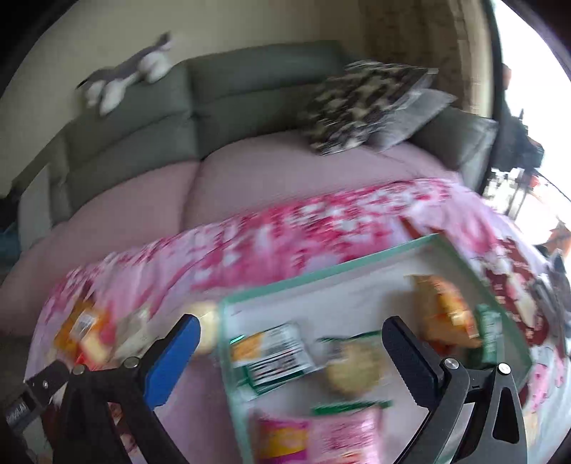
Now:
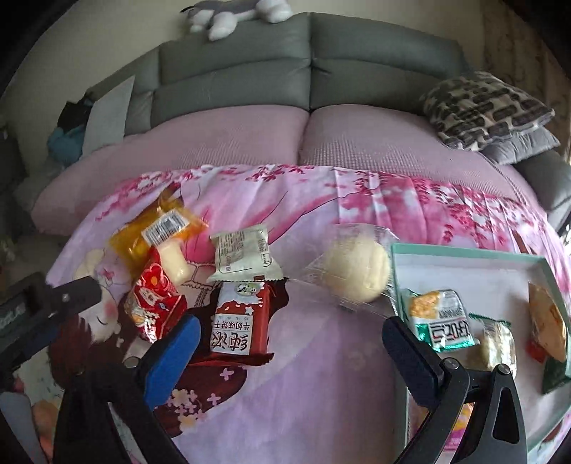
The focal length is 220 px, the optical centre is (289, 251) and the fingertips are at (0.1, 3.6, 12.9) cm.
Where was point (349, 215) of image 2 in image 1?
[205, 275]
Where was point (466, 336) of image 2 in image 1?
[296, 367]
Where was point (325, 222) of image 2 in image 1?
[187, 288]
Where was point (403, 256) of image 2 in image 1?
[238, 305]
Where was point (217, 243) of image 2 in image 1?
[117, 328]
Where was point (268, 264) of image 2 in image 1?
[144, 338]
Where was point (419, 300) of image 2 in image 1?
[238, 346]
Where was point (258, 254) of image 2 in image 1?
[138, 331]
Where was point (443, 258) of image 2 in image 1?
[282, 293]
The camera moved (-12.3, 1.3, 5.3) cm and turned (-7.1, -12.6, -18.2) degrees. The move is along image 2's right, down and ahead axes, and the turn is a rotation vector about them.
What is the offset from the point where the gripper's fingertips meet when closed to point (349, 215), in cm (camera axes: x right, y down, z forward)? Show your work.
Match in image 1: (205, 275)
Lens distortion: too large to triangulate
Depth ≈ 25.2 cm
Right of the camera ≈ 7.2 cm
Down from the camera ≈ -4.3 cm
Offset = (right, down, depth) - fingertips = (7.2, -4.3, 25.2) - (0.1, 3.6, 12.9) = (7.1, -7.9, 12.3) cm
Is that point where the fingertips would close? no
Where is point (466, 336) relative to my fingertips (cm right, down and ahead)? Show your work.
Match in image 1: (296, 367)
Lens distortion: too large to triangulate
Depth ≈ 12.0 cm
Right of the camera ≈ 13.9 cm
Down from the camera ≈ 6.6 cm
Offset = (right, down, depth) - fingertips = (13.9, 6.6, 12.0) - (0.1, 3.6, 12.9) = (13.8, 3.0, -0.9) cm
Is that point where the fingertips would close? no
